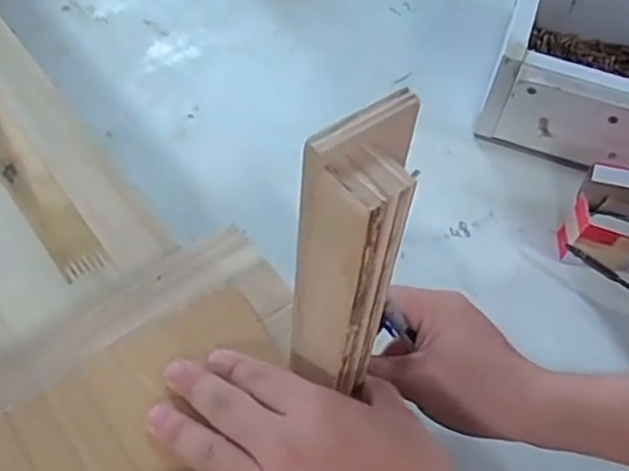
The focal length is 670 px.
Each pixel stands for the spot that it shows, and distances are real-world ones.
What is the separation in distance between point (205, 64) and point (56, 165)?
224mm

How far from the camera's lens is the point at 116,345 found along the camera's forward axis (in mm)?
365

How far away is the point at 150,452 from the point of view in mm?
333

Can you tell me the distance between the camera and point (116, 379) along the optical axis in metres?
0.35

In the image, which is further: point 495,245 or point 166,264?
point 495,245

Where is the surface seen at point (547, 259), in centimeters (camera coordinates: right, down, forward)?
(18.9, 1.8, 54.5)

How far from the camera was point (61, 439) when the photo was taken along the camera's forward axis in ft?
1.09

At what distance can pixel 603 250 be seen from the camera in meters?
0.51

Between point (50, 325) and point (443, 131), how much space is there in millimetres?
389

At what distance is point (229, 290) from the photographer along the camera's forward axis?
39.0 cm

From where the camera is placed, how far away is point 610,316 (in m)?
0.52

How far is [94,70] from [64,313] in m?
0.32

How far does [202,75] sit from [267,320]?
0.33 meters

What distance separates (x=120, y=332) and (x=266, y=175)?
229mm

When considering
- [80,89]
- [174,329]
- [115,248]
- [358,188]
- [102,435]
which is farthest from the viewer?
[80,89]

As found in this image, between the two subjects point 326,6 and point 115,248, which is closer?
point 115,248

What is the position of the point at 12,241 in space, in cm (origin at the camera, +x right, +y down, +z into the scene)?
(-19.0, 0.3, 42.2)

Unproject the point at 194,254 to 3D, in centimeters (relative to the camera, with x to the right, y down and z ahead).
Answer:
(-7.2, 1.1, 40.7)

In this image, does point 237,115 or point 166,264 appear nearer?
point 166,264

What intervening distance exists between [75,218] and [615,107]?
1.343ft

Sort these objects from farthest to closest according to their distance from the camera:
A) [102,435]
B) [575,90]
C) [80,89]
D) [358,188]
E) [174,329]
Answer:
[80,89] > [575,90] > [174,329] > [102,435] > [358,188]

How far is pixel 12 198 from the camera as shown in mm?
441

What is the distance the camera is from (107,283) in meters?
0.40
